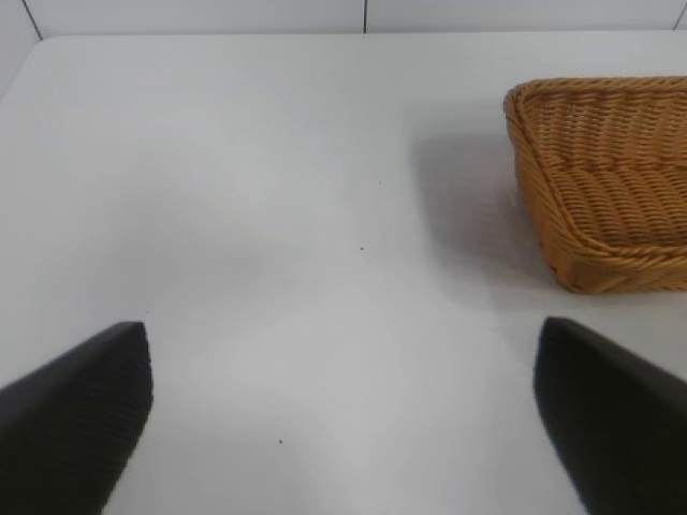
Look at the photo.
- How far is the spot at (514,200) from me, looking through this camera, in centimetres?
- Close to 50.0 centimetres.
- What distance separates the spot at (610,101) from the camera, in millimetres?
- Roughly 490 millimetres from the viewpoint.
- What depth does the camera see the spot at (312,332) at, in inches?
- Close to 16.1 inches.
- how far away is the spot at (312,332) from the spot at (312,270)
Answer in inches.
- About 2.2 inches.
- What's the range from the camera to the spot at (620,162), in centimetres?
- It's roughly 51.3 centimetres from the lens.
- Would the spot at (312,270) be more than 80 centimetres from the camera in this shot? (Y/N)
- N
